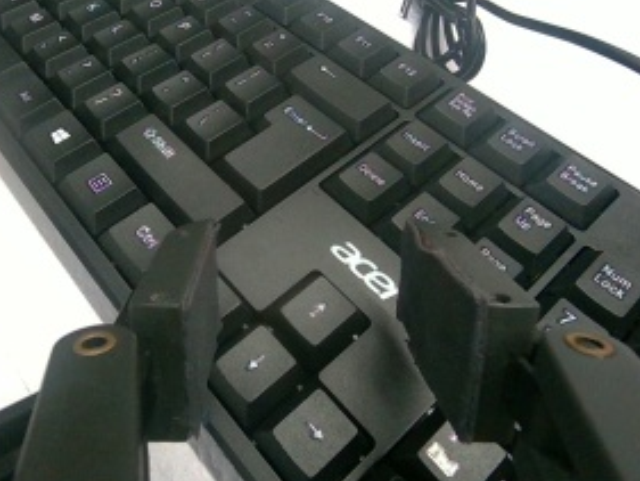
[request] depth from camera for the arrow keys seen at <285, 374>
Measure in mm.
[reply] 108 mm
[request] depth from camera for the logo seen at <365, 270>
Measure in mm.
[reply] 127 mm
[request] Is the point at <115, 400> more than 30 mm from where the picture was taken?
[reply] yep
[request] what depth is the point at <488, 226> at
Measure in mm.
[reply] 134 mm
[request] For the point at <335, 14> and the point at <440, 249>, how much farther from the camera is the first? Measure in mm.
[reply] 93 mm
